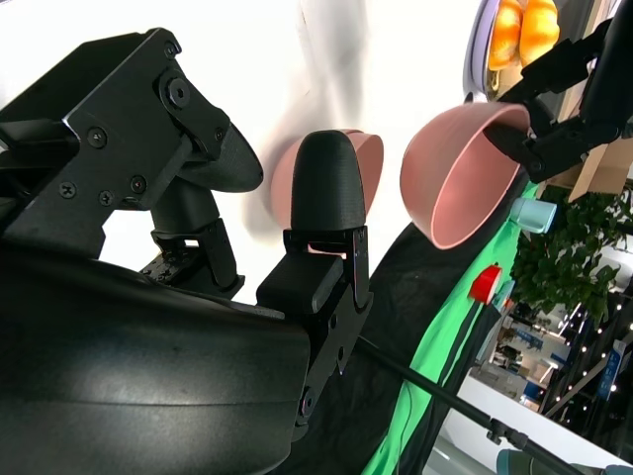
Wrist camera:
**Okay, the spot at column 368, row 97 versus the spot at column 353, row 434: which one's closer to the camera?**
the spot at column 368, row 97

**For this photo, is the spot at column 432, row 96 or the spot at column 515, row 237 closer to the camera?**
the spot at column 432, row 96

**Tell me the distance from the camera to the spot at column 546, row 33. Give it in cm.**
about 56.5 centimetres

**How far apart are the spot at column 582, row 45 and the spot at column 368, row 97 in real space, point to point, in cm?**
about 21.2 centimetres

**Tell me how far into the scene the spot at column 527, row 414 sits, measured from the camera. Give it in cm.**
about 182.7 centimetres

